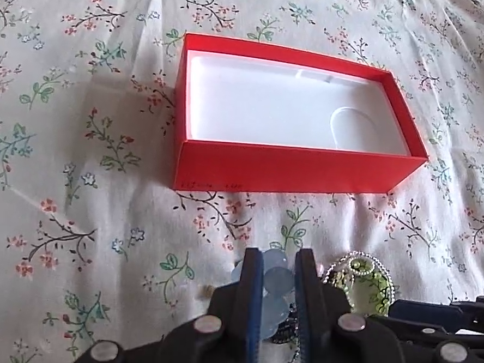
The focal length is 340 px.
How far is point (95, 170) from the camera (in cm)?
19.5
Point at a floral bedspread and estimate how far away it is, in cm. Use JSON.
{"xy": [23, 227], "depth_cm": 16.1}
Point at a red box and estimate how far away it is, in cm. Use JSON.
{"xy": [265, 116], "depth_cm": 22.3}
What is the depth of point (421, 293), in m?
0.24
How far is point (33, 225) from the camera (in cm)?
16.5
